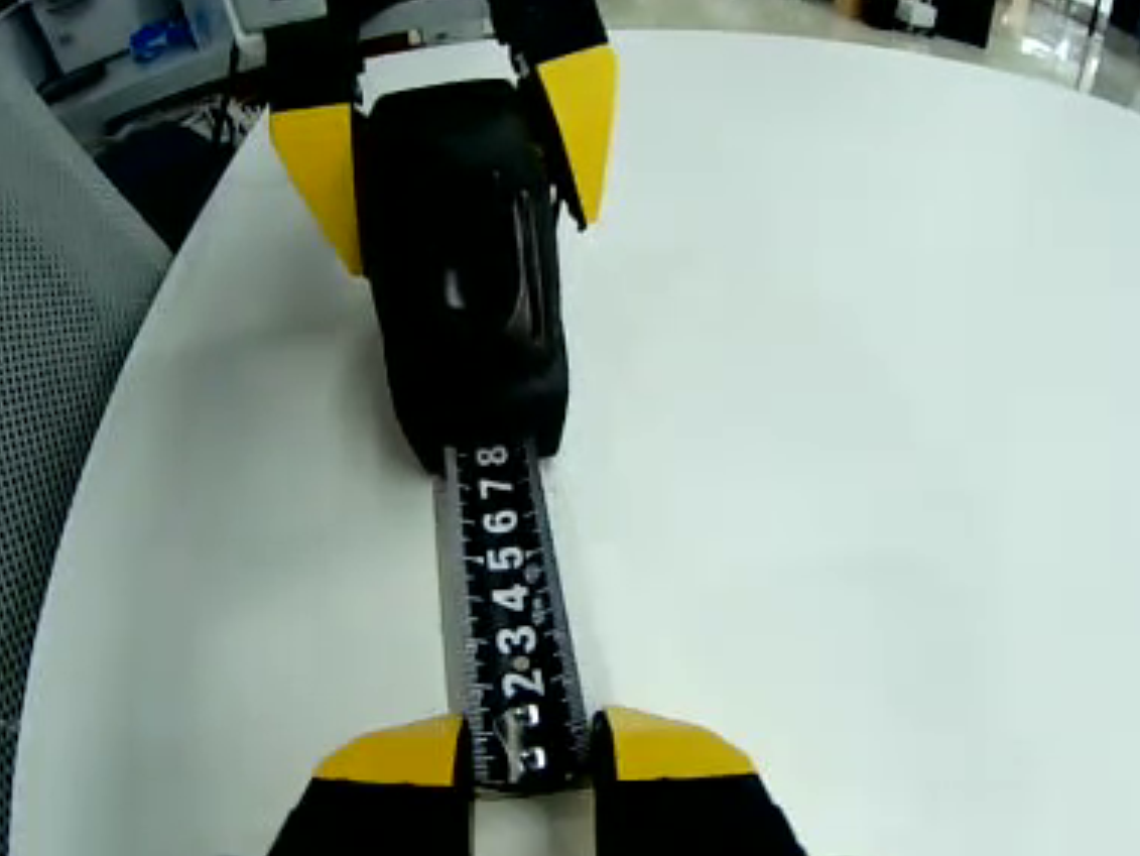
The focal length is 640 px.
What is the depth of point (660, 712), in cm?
12.7
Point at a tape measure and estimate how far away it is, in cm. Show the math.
Position in the image: (512, 657)
Opposite edges: (450, 630), (562, 607)
Span in the image = √((562 − 450)² + (630 − 607)²) = 114 px
True span ≈ 2.4 cm
Depth = focal length × true span / span in the image = 640 × 2.4 / 114 = 13.5 cm
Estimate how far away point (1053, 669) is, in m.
0.119
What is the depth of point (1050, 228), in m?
0.266
